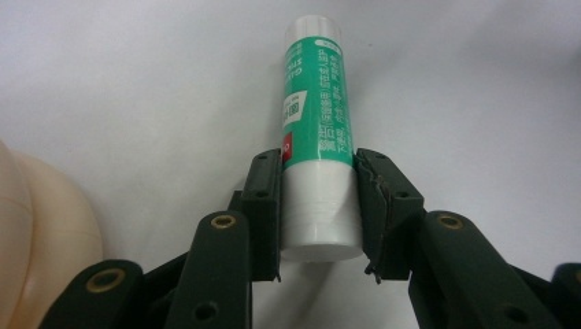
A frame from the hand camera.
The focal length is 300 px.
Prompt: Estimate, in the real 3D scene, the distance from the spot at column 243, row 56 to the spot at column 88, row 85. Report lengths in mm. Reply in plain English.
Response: ~79 millimetres

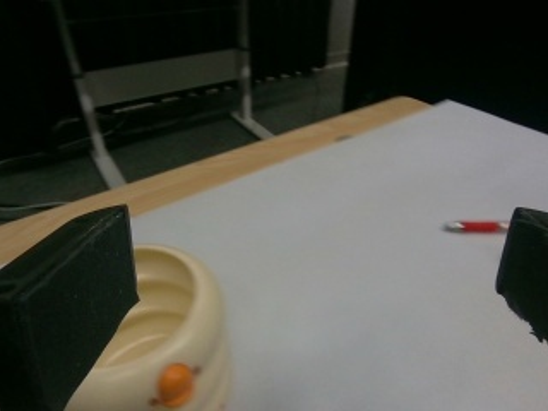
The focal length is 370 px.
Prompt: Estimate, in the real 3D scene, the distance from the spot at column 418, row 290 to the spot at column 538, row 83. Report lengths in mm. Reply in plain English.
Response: ~1035 millimetres

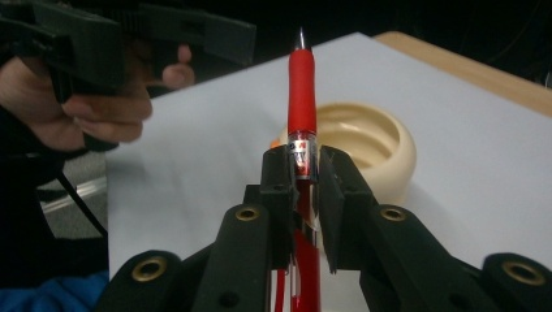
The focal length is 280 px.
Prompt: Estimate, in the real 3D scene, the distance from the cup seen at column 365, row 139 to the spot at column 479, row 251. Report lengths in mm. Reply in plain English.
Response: ~130 millimetres

